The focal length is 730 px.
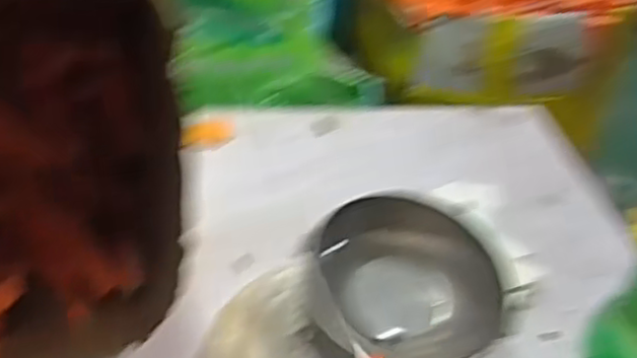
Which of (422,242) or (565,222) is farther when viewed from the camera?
(565,222)

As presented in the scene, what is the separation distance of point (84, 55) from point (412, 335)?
1.039ft

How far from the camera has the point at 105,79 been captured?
533mm

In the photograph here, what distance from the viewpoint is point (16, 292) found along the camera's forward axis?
1.595 feet

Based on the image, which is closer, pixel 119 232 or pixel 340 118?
pixel 119 232

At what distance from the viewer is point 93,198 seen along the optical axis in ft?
1.744

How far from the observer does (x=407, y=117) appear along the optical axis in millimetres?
779

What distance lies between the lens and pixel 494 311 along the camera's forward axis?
530mm

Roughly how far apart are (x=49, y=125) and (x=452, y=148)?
1.362ft

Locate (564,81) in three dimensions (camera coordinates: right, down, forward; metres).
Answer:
(0.279, -0.111, 0.895)

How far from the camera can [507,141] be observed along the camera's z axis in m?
0.775

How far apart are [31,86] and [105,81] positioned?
2.18 inches

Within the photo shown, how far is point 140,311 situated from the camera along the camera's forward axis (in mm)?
506

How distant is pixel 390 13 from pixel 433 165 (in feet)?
0.961

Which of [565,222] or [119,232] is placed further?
[565,222]

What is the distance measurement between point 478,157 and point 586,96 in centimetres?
23.1

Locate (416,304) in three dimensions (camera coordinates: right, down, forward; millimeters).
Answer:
(70, 93, 541)

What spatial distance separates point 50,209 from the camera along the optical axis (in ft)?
1.720

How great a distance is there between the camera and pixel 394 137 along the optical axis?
2.522ft

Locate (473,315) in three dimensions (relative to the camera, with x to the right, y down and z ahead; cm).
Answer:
(10.8, 9.8, 53.0)

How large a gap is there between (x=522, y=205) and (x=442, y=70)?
26.2cm
